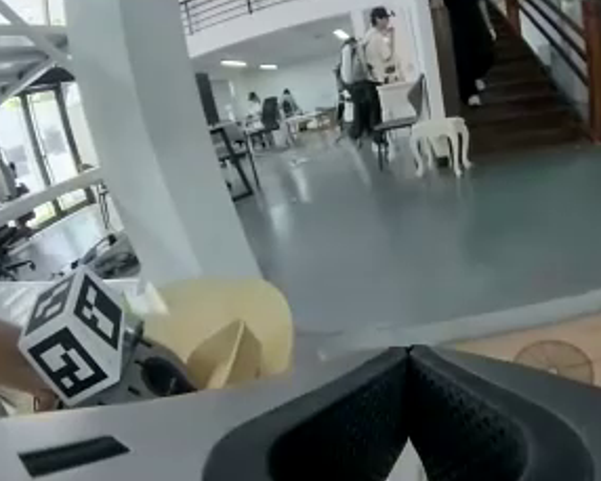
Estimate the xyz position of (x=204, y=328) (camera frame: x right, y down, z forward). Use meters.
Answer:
(-0.183, 0.165, 0.635)

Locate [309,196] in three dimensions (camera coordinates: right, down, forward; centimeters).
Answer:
(7.1, -36.3, 268.9)

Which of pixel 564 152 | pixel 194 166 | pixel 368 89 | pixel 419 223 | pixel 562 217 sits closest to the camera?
pixel 194 166

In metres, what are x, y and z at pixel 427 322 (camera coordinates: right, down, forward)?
(0.404, 0.285, 1.002)

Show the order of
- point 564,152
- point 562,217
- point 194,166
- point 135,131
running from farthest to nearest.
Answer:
point 564,152 → point 562,217 → point 194,166 → point 135,131

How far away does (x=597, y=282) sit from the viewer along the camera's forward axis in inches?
30.60

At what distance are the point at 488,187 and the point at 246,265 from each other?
1.532m

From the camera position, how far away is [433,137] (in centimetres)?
218.4

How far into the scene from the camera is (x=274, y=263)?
177.5 centimetres

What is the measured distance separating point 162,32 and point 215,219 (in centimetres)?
55.2

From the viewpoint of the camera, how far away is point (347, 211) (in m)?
2.146

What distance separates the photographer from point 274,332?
1.841ft

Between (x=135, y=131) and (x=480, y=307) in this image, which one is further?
(x=480, y=307)

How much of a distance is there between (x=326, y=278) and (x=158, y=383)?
1.175 metres

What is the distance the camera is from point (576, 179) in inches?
56.23

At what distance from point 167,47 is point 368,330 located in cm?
106.6

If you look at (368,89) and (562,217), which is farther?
(368,89)

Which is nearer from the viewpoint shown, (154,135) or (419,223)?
(154,135)

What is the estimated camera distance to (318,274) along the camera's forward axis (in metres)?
1.542

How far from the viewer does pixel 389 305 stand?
45.67 inches

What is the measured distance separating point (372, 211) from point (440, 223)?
526 mm

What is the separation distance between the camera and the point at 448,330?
3.185 ft

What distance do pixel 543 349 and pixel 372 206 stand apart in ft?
4.718
